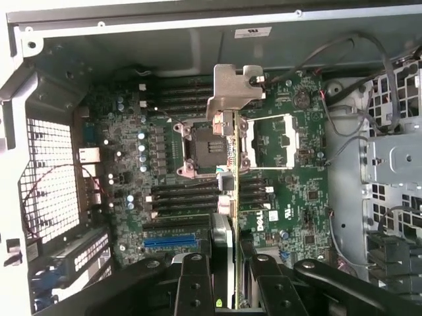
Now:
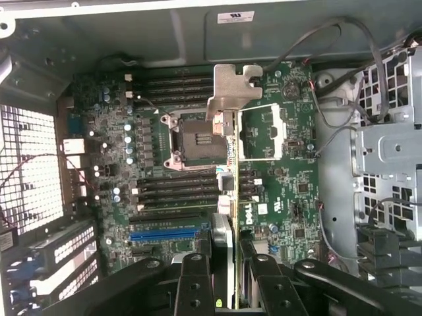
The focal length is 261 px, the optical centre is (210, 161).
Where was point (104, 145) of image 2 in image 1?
[118, 154]
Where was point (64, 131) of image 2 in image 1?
[80, 140]
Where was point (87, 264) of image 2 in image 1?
[102, 271]
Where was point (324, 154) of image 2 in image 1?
[334, 162]
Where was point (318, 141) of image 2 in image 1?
[329, 150]
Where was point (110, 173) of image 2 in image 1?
[124, 181]
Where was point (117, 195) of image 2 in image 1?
[130, 202]
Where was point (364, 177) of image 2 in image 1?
[373, 184]
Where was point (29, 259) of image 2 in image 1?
[51, 268]
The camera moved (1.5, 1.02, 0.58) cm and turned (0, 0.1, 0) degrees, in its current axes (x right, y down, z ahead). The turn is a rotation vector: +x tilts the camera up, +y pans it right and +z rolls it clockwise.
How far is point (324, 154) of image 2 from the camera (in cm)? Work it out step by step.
In image 1: (334, 162)
Lens distortion: small
Without the rotation = (334, 162) rotated by (0, -0.1, 0) degrees = (333, 162)
Shift in x = 333 - 324 = 9 px, too small to triangulate
Estimated depth ≈ 34.4 cm
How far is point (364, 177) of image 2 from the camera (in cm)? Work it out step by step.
In image 1: (373, 184)
Lens distortion: small
Without the rotation = (373, 184) rotated by (0, -0.1, 0) degrees = (372, 184)
Shift in x = 372 - 364 = 8 px, too small to triangulate
Estimated depth ≈ 33.5 cm
